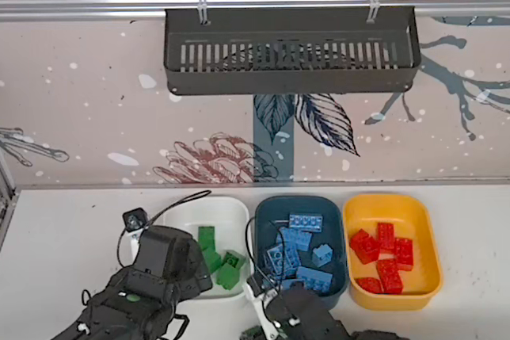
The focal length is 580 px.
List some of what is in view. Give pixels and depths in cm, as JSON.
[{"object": "blue lego upper pile", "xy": [314, 223], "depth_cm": 115.0}]
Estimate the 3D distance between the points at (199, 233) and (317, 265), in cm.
23.4
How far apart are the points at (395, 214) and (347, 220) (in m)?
0.108
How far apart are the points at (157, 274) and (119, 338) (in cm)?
11.5
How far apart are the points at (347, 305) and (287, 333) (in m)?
0.374
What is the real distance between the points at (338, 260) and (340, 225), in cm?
6.6
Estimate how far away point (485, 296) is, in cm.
105.5
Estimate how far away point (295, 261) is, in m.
1.075
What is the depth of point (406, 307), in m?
1.038
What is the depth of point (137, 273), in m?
0.705
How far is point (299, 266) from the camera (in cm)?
106.2
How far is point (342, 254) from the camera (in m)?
1.046
